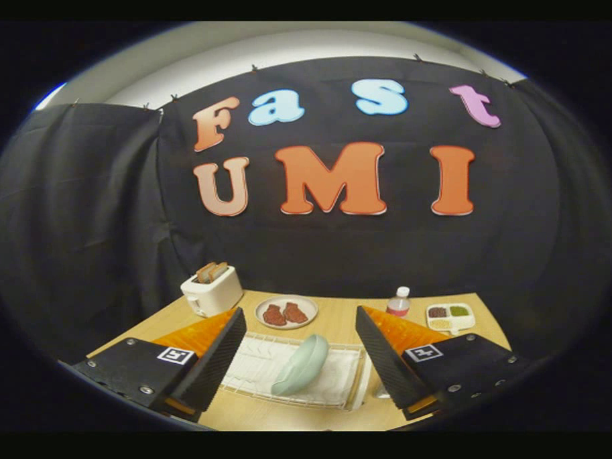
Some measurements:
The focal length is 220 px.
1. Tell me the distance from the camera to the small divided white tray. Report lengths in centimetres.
52.8
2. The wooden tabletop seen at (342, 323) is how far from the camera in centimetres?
60.5
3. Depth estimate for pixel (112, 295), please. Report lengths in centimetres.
65.5
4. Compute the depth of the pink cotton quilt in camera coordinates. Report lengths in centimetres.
pink cotton quilt not found
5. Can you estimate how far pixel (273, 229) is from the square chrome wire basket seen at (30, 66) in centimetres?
not visible
